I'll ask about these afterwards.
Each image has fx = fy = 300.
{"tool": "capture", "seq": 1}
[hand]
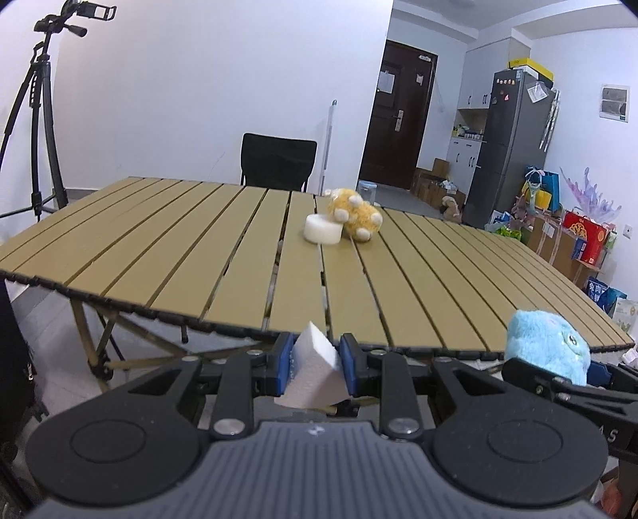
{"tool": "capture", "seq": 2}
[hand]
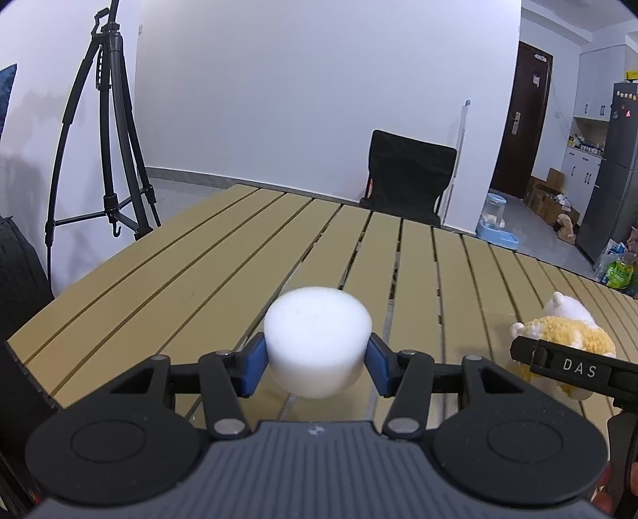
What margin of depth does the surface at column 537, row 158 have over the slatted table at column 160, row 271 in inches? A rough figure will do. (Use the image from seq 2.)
105 inches, approximately.
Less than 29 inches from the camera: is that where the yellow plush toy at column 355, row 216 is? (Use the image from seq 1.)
yes
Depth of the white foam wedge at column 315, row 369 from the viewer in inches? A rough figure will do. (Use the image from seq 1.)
About 5 inches from the camera.
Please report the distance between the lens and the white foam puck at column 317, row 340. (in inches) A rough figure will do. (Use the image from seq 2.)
Depth: 5 inches.
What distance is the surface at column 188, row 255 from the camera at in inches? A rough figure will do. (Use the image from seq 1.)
The camera is 14 inches from the surface at column 188, row 255.
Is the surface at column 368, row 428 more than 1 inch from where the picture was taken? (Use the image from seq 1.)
yes
